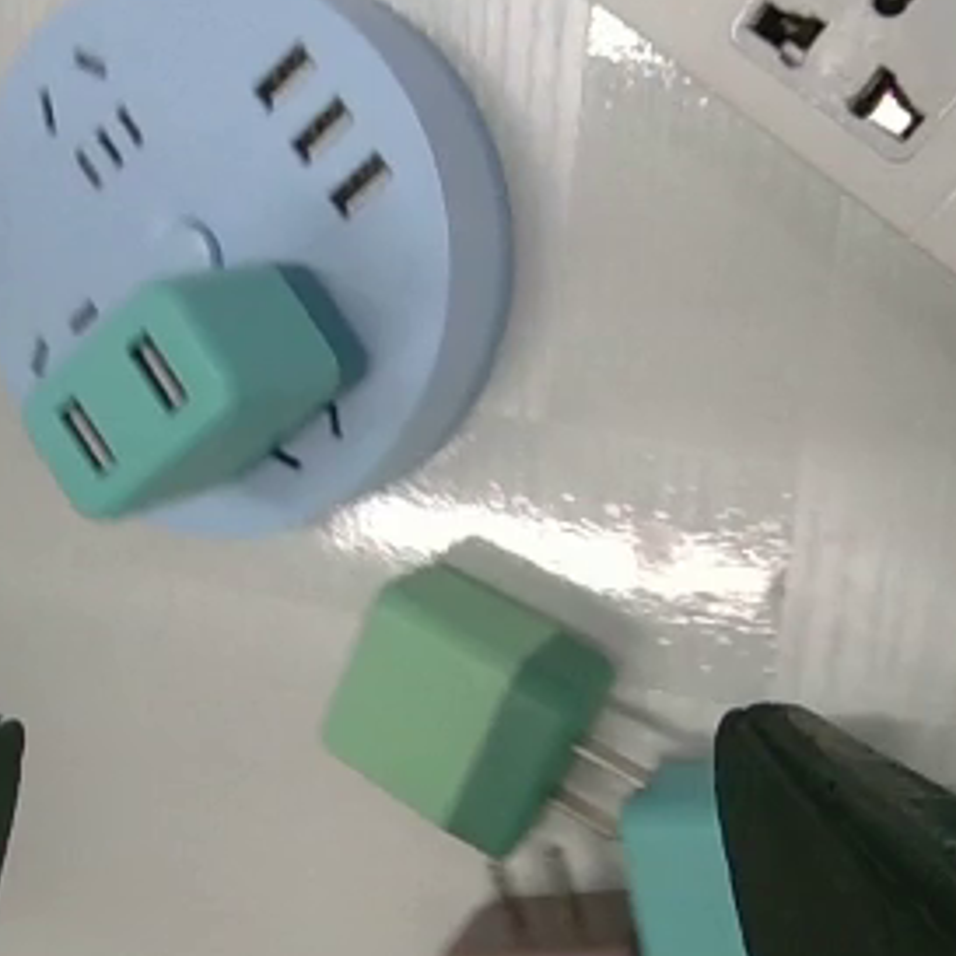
In this photo, with respect to the round pale-blue power strip, does the pale green cube-shaped plastic plug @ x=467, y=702 appear left or right?
A. left B. right
B
Up or down in the image: which way must the round pale-blue power strip move to reach the pale green cube-shaped plastic plug?
A. up B. down
B
